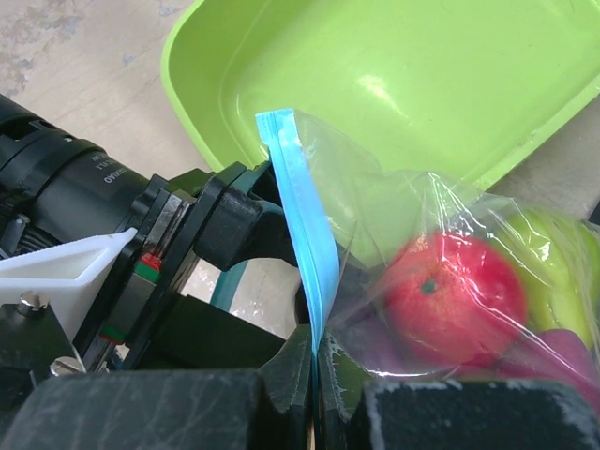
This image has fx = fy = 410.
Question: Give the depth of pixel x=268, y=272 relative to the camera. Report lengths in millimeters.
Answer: approx. 357 mm

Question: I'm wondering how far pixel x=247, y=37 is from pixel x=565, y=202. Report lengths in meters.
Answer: approx. 0.31 m

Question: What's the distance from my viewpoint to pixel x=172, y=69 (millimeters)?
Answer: approx. 342 mm

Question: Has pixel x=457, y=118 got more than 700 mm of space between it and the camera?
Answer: no

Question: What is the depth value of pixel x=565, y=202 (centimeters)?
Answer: approx. 30 cm

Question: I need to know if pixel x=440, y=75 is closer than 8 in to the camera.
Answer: no

